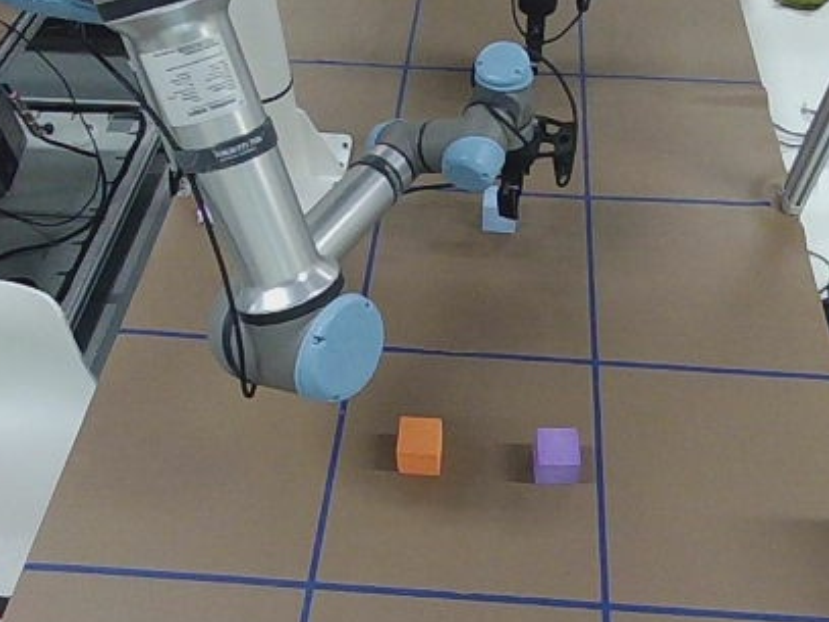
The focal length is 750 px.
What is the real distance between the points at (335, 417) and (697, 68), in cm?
118.9
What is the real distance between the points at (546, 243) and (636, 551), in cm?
60.3
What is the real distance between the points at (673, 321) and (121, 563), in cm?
93.5
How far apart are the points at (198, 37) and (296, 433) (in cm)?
64.9
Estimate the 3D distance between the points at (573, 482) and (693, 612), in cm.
23.8
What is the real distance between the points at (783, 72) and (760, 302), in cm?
89.4
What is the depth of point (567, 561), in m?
1.039
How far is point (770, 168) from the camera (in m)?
1.507
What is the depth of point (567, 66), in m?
1.711
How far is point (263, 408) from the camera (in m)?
1.176
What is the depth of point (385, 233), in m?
1.406
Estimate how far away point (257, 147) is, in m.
0.683
